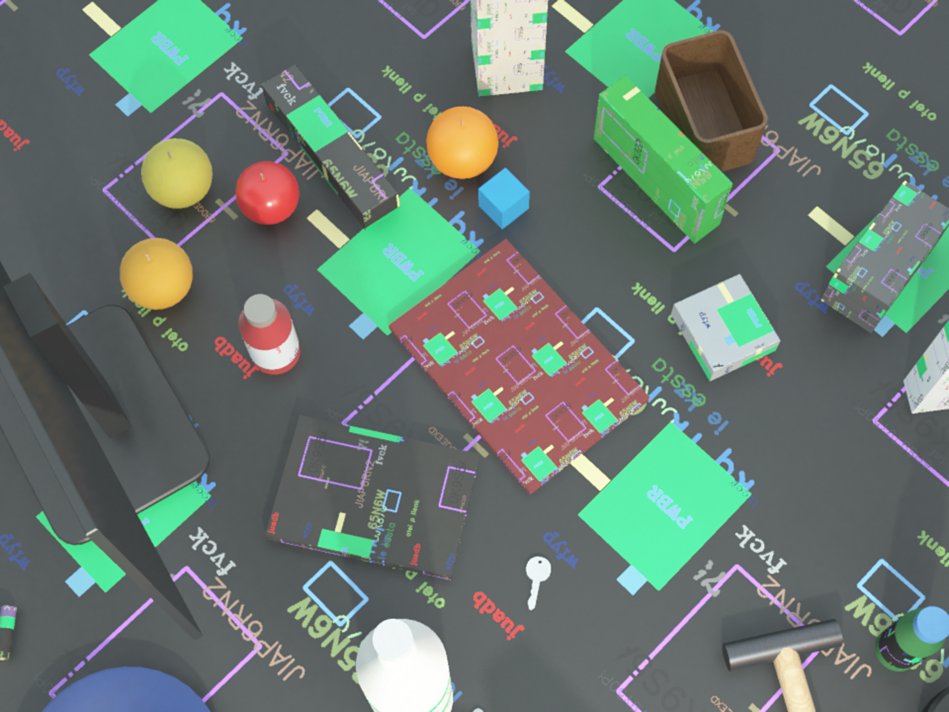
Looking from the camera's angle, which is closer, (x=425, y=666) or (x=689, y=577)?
(x=425, y=666)

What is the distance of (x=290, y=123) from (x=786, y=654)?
0.756m

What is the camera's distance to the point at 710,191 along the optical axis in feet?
4.799

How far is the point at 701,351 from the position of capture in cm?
147.0

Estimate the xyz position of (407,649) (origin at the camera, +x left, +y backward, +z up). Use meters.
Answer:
(0.050, -1.089, -0.221)

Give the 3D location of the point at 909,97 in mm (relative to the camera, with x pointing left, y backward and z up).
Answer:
(-485, -1608, 288)

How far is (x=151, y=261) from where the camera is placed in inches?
57.82

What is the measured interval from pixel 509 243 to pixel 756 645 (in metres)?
0.487

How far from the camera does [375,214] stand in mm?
1535

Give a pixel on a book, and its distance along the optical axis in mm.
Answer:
[374, 497], 1429 mm

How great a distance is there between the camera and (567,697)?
4.495 feet

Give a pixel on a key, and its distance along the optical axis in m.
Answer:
[537,577], 1.410 m

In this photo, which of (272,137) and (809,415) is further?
(272,137)

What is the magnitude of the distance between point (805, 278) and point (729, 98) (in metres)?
0.229

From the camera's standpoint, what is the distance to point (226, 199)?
1.571 meters

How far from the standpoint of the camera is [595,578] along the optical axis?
4.633 feet

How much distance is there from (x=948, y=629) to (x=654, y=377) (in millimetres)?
388

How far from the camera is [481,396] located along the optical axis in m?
1.473

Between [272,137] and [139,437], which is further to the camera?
[272,137]
